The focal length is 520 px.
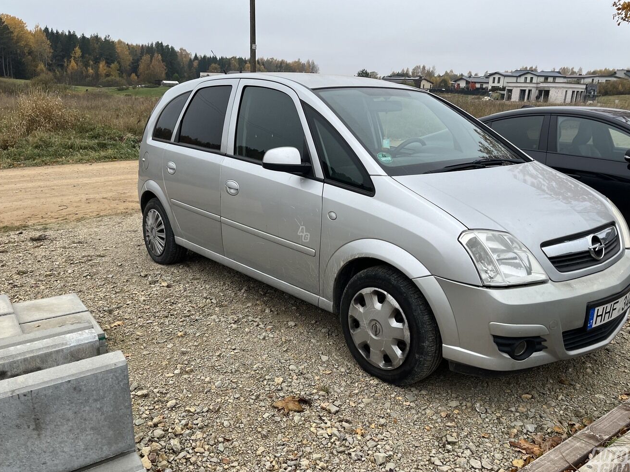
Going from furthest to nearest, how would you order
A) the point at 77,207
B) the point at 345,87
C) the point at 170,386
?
the point at 77,207
the point at 345,87
the point at 170,386

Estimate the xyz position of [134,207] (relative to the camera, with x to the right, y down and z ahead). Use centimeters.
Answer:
(-291, -46, 836)

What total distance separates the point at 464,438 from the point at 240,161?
2.53 m

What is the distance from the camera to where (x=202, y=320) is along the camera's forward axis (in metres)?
4.20

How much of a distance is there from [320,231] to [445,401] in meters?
1.31

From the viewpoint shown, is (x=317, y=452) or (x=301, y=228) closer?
(x=317, y=452)

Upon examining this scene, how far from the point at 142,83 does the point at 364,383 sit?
57.1 m

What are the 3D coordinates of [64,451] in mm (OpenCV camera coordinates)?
(-966, 829, 1993)

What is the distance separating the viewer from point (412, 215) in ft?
9.81

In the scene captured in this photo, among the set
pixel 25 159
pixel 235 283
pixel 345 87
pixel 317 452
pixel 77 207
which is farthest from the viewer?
pixel 25 159

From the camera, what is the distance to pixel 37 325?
9.86 ft

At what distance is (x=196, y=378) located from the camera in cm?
338

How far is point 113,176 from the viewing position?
11.3 m

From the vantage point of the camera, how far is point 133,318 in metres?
4.24

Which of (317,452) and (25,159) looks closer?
(317,452)

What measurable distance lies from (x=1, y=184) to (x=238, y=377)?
8.75m

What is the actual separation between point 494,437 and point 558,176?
1.96 meters

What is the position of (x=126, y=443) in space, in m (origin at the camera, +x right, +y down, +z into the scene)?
(-0.77, 0.86, 2.13)

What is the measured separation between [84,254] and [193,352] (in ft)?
9.16

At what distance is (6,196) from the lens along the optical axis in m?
8.88

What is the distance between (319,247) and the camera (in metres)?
3.50

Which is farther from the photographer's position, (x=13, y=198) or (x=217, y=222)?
(x=13, y=198)

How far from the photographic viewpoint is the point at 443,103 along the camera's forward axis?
4449 millimetres
